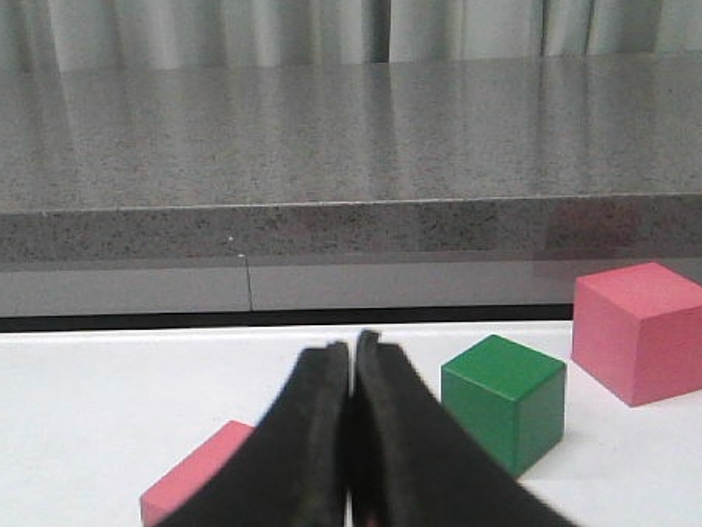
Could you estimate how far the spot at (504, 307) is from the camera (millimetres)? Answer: 569 mm
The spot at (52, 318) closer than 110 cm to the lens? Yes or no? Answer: yes
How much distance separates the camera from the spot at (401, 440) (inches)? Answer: 3.3 in
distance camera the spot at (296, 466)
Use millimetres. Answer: 79 mm
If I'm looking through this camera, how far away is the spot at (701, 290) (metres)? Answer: 0.463 m
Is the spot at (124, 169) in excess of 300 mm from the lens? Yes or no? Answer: yes
